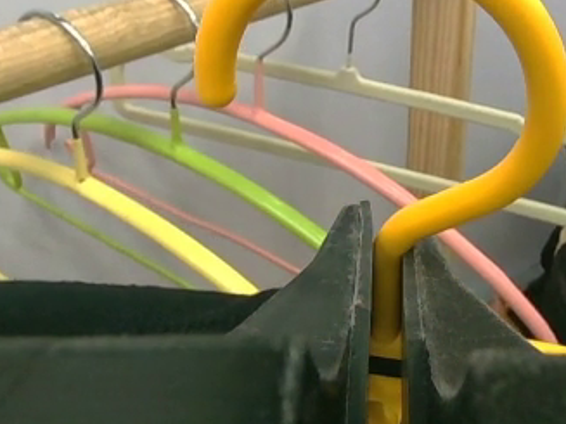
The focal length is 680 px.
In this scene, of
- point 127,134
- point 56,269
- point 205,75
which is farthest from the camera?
point 56,269

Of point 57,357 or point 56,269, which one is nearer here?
point 57,357

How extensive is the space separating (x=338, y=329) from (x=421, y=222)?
0.036 m

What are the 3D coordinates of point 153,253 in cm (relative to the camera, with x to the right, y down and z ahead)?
(-11.7, 3.7, 65.7)

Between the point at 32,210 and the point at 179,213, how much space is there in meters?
0.121

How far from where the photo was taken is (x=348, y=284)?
10.0 cm

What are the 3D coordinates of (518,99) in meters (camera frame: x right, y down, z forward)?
(0.285, -0.136, 0.784)

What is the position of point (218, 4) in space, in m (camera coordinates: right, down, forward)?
(-0.009, -0.030, 0.097)

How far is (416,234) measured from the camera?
11.5cm

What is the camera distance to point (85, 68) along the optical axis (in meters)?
0.291

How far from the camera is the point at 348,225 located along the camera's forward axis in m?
0.132

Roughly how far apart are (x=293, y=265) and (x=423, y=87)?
1.025 ft

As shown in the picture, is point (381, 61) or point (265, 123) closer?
point (265, 123)

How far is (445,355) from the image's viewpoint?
0.242 ft

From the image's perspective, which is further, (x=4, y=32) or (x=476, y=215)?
(x=4, y=32)

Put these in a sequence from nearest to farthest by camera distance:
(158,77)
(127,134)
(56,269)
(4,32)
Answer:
(4,32) → (127,134) → (158,77) → (56,269)

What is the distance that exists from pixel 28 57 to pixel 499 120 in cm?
25.6

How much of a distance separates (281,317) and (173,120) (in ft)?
0.862

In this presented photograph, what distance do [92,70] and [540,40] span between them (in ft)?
0.791

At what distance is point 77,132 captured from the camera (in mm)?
312

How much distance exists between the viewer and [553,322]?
2.387 feet

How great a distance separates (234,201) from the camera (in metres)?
0.667

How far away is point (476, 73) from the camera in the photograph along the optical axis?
0.737 metres
